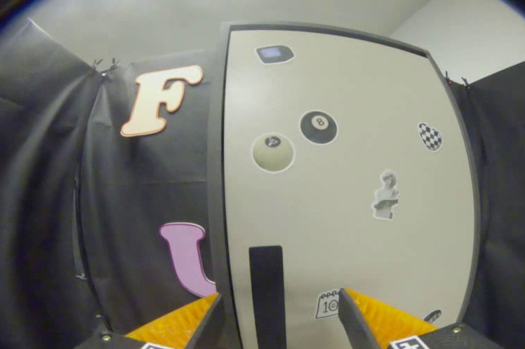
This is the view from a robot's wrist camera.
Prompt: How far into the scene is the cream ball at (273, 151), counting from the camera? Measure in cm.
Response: 21.5

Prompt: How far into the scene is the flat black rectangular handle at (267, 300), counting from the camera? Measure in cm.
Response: 20.0

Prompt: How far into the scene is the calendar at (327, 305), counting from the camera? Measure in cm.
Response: 20.9

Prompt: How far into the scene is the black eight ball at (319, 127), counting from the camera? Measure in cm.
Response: 22.4

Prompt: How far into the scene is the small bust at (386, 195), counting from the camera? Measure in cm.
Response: 22.6

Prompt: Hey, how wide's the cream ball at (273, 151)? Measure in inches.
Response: 1.6

